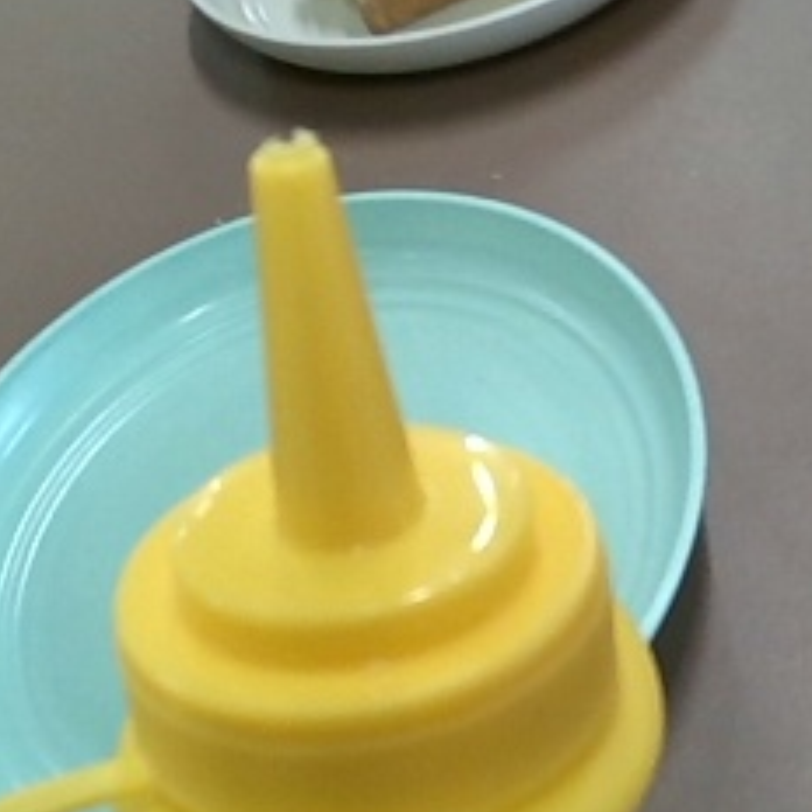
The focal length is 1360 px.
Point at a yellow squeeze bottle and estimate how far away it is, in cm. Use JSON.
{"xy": [397, 719], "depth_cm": 9.8}
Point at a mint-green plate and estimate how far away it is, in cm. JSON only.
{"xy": [523, 341], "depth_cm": 34.8}
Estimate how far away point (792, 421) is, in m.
0.33
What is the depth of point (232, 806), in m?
0.10
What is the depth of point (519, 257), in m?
0.35
